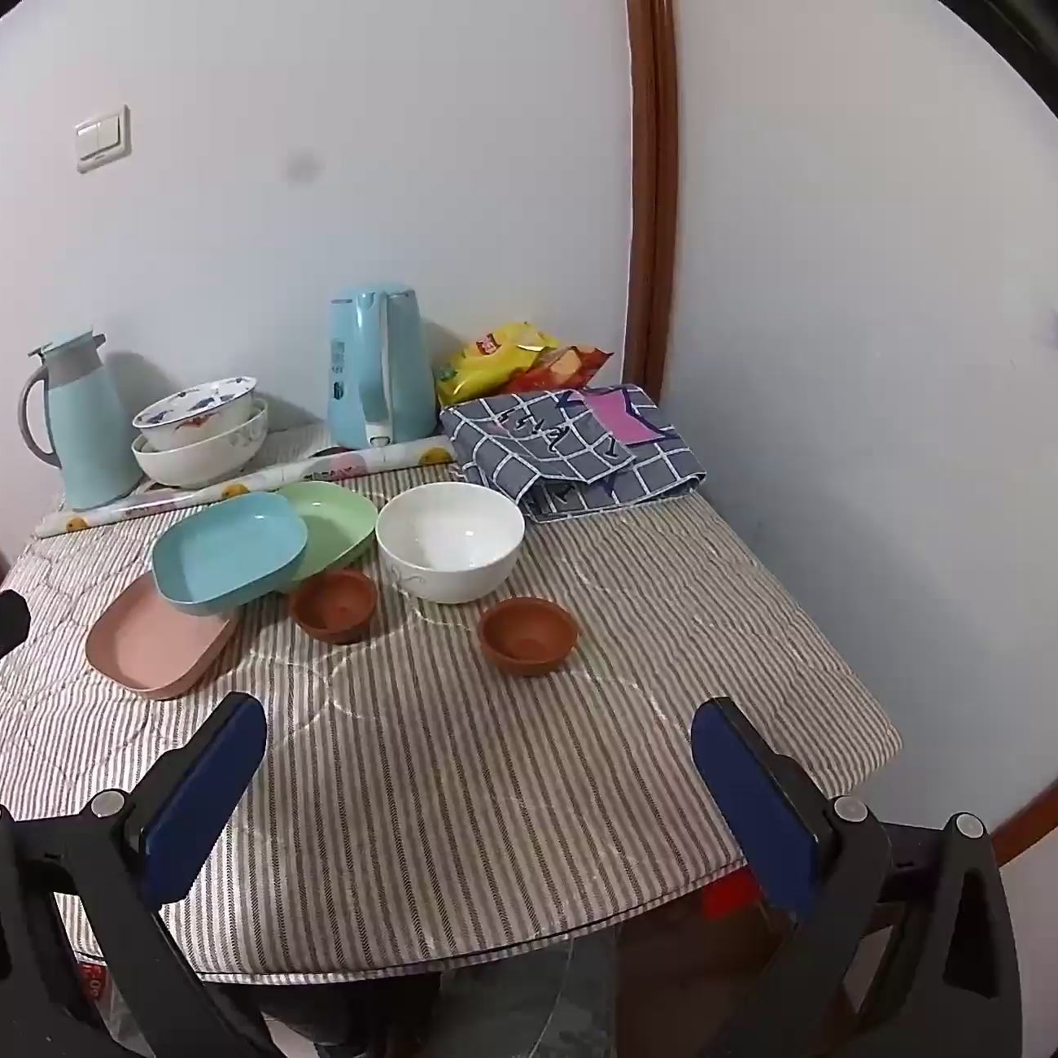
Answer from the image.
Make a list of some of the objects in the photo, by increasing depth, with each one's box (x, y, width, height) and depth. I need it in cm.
1. pink plate: [85, 571, 153, 129]; 37.2 cm
2. brown clay bowl: [479, 597, 100, 79]; 37.8 cm
3. brown clay bowl: [289, 569, 89, 76]; 40.3 cm
4. blue plate: [151, 492, 157, 124]; 41.7 cm
5. white bowl: [375, 482, 150, 122]; 45.4 cm
6. white bowl: [132, 376, 124, 76]; 49.6 cm
7. green plate: [278, 481, 100, 111]; 50.0 cm
8. light blue thermos jug: [18, 331, 124, 179]; 50.2 cm
9. white bowl: [133, 398, 135, 90]; 52.5 cm
10. light blue electric kettle: [326, 285, 111, 164]; 52.7 cm
11. blue checkered cloth: [441, 386, 264, 136]; 54.8 cm
12. red snack bag: [498, 346, 112, 46]; 60.0 cm
13. yellow snack bag: [436, 321, 125, 85]; 64.4 cm

